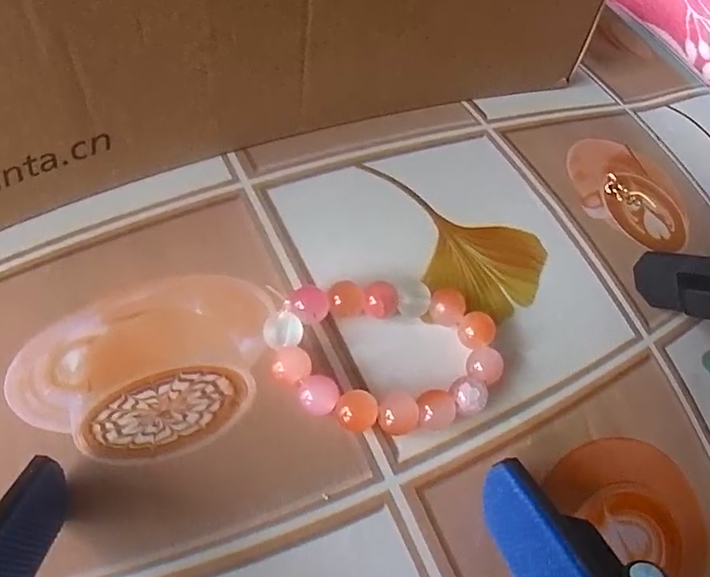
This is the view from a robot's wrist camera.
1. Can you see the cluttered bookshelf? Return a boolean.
false
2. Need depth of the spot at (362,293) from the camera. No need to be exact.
129 mm
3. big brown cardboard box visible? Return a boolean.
true
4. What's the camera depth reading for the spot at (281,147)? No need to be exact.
163 mm
